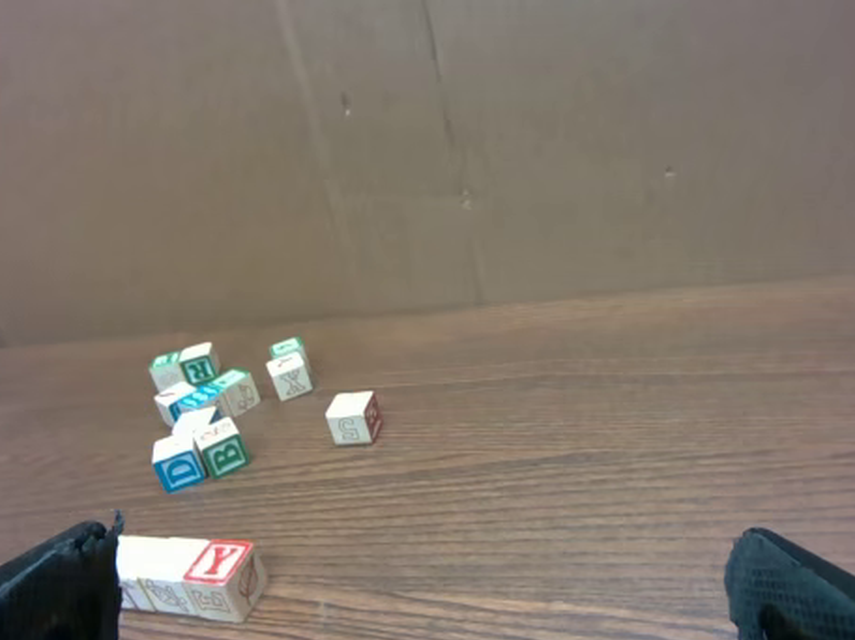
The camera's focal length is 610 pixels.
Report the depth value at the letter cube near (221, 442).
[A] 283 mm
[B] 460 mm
B
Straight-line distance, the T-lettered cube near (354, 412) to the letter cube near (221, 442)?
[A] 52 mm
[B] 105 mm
B
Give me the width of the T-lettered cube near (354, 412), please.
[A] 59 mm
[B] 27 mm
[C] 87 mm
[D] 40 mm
D
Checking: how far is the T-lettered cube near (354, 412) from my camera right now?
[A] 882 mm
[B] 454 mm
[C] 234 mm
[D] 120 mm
B
